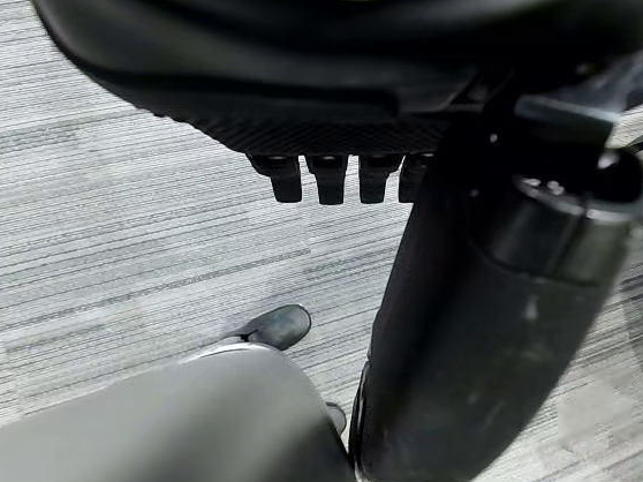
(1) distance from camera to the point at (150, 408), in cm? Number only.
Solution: 13.1
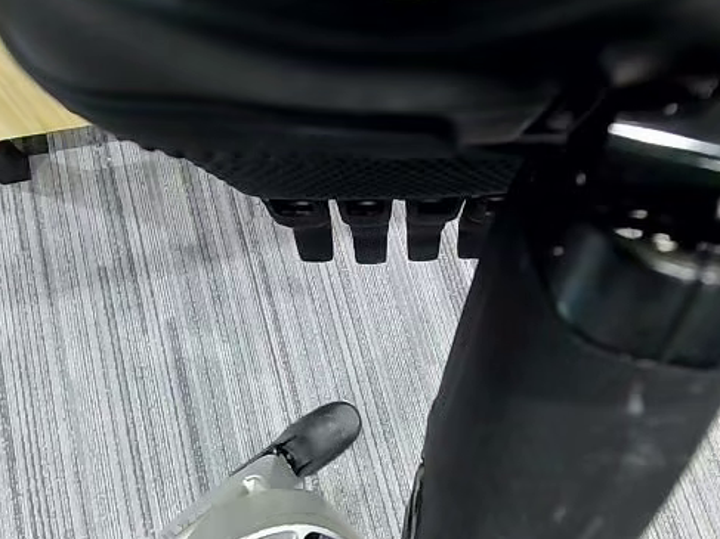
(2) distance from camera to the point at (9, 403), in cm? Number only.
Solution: 59.4
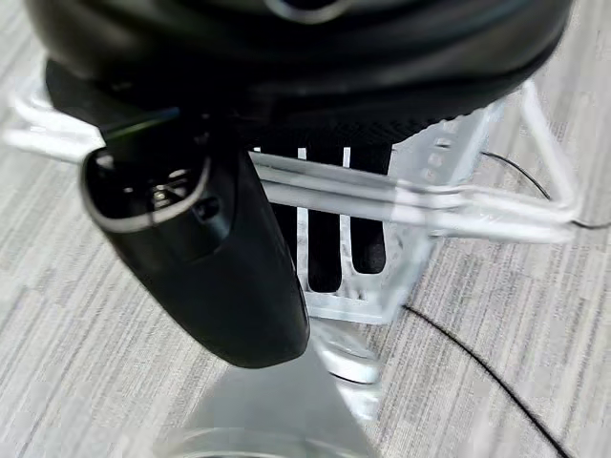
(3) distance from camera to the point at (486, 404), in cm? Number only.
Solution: 55.8
